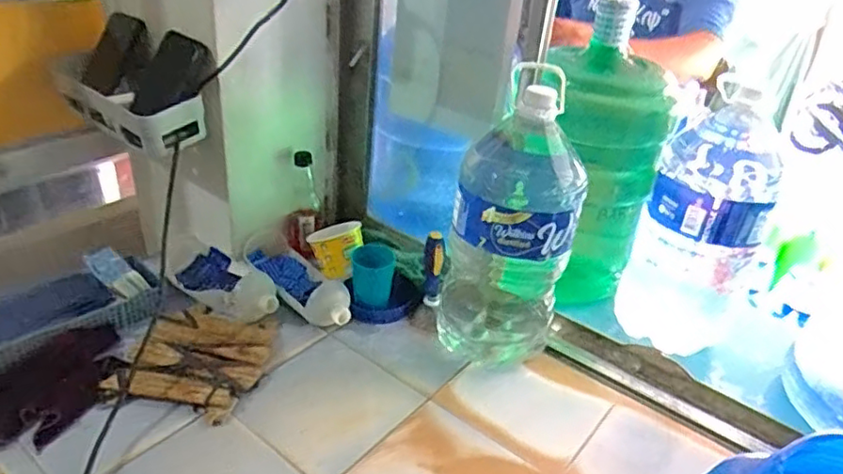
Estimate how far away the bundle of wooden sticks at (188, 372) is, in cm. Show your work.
Edges: (100, 389), (275, 322)
Real size ≈ 26.8 cm
Size in the image = √((275 − 100)² + (389 − 322)²) = 187 px
Focal length ≈ 620 px
Depth = focal length × real size / size in the image = 620 × 26.8 / 187 = 88.9 cm
